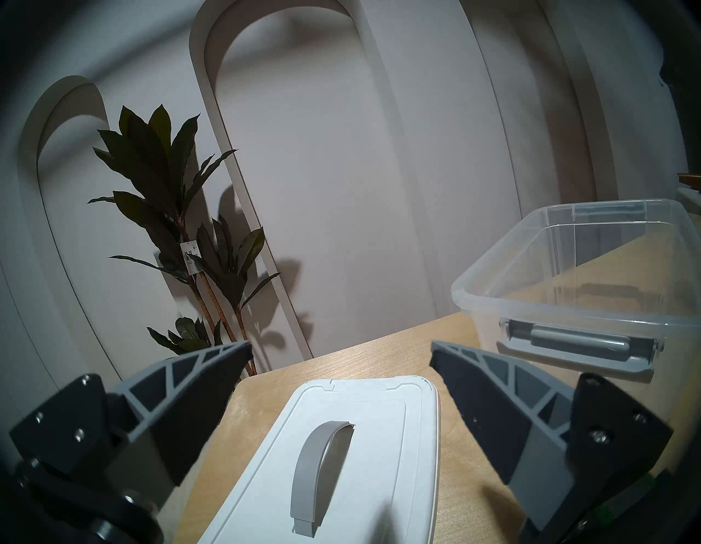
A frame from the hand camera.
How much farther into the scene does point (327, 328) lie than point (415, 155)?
By about 0.37 m.

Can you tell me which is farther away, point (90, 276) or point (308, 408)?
It would be point (90, 276).

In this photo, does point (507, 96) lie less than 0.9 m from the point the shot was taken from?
nope

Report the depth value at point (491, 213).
About 1.27 m from the camera.

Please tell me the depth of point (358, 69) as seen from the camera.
Maybe 1.23 m.

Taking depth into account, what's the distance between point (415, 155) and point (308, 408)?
That's roughly 1.15 m.

